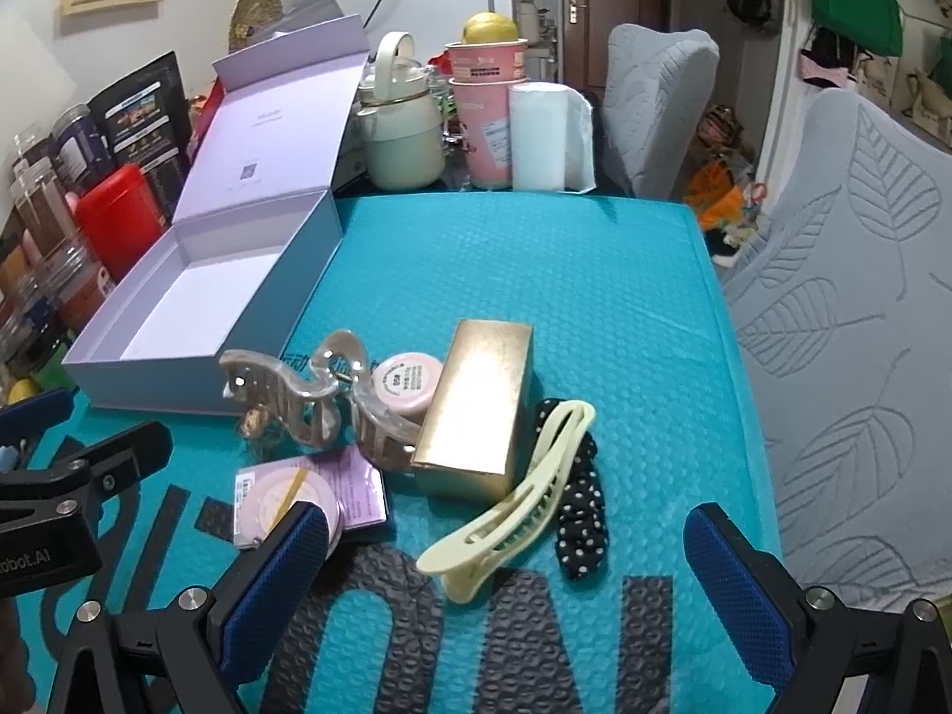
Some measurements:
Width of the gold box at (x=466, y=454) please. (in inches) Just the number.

1.7

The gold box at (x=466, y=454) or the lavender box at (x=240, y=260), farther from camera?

lavender box

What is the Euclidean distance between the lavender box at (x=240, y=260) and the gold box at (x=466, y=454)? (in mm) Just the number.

370

